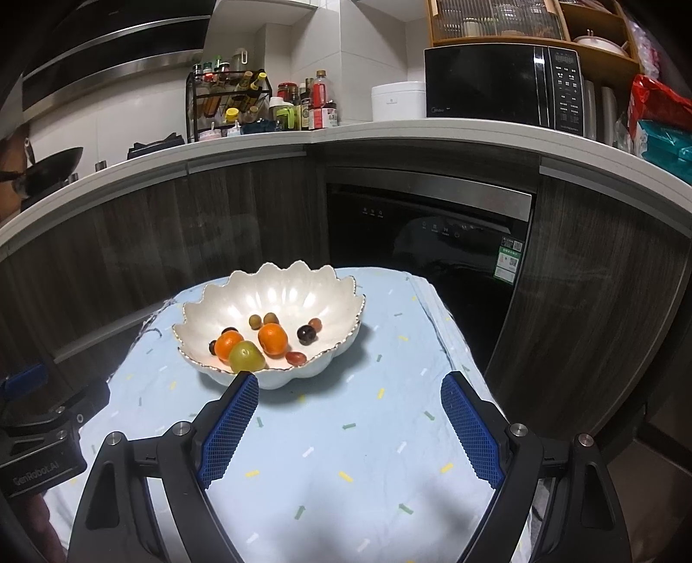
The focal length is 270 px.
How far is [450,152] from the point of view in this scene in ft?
1.413

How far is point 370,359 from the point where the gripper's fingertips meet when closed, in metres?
0.238

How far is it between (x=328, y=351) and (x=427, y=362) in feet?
0.484

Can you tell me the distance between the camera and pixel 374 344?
38.9 centimetres

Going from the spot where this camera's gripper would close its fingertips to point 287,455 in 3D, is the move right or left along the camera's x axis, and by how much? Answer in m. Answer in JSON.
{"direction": "left", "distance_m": 0.065}

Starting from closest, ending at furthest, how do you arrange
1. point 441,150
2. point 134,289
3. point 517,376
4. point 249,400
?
point 249,400, point 441,150, point 517,376, point 134,289

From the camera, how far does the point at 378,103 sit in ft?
2.440

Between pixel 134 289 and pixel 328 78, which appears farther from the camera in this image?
pixel 328 78

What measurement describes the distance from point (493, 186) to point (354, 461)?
470 mm

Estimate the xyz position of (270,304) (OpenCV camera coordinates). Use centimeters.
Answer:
(-14.3, 1.0, 46.9)

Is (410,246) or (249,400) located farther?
(410,246)

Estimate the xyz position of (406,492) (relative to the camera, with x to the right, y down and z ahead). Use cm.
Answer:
(5.3, 17.9, 19.3)

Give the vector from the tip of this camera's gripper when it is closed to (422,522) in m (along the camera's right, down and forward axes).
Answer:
(0.062, 0.157, 0.033)

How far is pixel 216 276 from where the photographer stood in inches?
27.22

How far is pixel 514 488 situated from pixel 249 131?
94.1 cm

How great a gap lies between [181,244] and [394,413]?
2.097 ft

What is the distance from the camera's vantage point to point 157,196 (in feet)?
1.611

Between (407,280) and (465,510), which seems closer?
(465,510)

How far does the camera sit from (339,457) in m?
0.234

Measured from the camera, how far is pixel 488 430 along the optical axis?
0.068 meters

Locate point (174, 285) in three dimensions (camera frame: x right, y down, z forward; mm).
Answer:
(-476, -35, 612)

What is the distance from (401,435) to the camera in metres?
0.252

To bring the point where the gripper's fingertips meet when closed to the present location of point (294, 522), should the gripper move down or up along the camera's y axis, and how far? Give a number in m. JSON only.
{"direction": "down", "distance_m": 0.162}

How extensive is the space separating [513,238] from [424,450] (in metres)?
0.383

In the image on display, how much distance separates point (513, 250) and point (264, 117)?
1.008m

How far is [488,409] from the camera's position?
7.8 centimetres

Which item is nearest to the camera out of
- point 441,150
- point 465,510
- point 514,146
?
point 465,510
